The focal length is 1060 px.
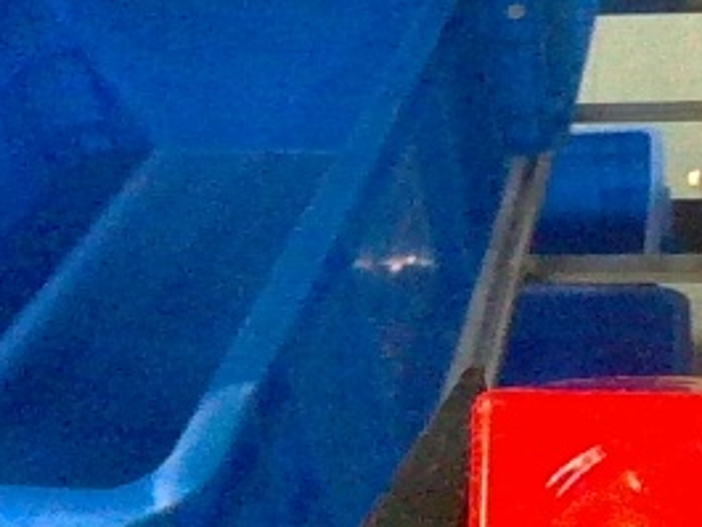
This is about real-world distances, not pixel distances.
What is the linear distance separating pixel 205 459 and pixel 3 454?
30.0 centimetres

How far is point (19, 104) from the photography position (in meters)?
0.724

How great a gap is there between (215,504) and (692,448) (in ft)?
0.808

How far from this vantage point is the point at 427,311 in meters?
0.523

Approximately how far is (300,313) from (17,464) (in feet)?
0.868

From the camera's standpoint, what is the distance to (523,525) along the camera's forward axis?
0.230 ft

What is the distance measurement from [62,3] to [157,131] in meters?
0.103

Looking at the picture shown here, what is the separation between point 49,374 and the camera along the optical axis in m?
0.606

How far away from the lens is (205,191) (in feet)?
2.353

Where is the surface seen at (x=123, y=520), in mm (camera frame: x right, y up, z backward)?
(-55, -63, -285)

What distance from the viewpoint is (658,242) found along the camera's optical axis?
1.034 meters

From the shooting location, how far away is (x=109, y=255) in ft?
2.248

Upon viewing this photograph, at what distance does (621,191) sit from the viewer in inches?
47.31

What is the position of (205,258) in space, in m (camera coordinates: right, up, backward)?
(-0.085, 0.004, -0.664)

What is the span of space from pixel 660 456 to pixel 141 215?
2.168 feet

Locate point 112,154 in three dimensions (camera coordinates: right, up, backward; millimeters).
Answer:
(-162, 77, -773)

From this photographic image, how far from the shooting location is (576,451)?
0.236 feet

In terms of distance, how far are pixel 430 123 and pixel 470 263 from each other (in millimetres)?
131
